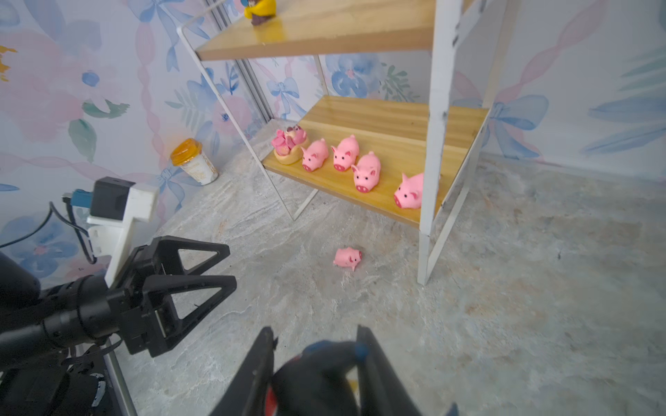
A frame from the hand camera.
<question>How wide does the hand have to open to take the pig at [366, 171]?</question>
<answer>~3.9 cm</answer>
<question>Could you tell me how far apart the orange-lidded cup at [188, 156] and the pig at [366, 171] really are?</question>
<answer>~55.6 cm</answer>
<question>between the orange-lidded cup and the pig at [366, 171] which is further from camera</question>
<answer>the orange-lidded cup</answer>
